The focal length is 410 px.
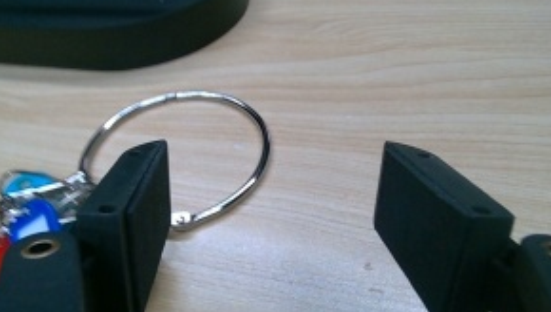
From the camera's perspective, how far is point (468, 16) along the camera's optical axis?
25.5cm

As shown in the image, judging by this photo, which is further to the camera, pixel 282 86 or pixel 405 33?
pixel 405 33

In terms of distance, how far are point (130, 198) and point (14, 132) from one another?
176 millimetres

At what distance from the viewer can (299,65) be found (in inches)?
9.12

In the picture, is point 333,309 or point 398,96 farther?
point 398,96

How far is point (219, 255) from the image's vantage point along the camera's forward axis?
15.4cm

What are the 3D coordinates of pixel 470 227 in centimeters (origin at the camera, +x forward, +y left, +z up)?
(7.3, -3.3, -1.2)

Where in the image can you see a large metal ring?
[200,153]

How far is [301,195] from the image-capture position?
17.2 cm

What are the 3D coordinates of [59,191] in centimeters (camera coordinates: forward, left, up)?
(16.3, 8.9, -1.5)

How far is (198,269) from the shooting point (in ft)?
0.495

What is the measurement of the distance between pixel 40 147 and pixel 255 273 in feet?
0.428

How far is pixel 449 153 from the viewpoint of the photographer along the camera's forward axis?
7.24 inches

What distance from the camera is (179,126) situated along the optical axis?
20.4 centimetres

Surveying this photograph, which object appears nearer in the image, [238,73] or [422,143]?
[422,143]

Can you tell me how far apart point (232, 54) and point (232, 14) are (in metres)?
0.030

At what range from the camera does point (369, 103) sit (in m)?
0.208

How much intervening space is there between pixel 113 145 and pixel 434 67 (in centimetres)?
17.0
